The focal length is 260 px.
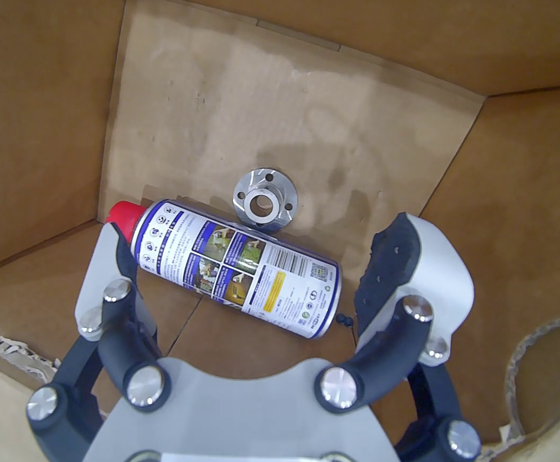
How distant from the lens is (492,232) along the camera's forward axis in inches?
5.46

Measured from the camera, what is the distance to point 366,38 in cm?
14.8

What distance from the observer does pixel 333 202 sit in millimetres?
219

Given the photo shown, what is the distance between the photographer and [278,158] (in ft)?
0.687

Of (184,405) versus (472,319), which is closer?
(184,405)

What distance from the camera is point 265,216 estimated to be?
8.50 inches

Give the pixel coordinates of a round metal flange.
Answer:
(266,200)

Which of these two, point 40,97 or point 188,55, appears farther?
point 188,55

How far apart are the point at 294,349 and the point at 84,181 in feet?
0.779

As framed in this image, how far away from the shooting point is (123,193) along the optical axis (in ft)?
0.779

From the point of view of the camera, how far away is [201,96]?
197 millimetres

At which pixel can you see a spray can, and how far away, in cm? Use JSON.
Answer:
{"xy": [235, 267], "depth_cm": 18.3}

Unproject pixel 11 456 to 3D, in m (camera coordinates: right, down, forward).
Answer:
(-0.162, 0.140, 0.129)

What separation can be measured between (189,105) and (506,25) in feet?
0.659

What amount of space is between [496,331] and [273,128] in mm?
185

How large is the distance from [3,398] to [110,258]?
12.4 cm

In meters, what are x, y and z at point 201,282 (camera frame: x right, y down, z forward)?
(-0.058, 0.038, 0.187)

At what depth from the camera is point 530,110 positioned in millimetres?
135

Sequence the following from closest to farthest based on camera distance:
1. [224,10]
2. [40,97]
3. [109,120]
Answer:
1. [40,97]
2. [224,10]
3. [109,120]
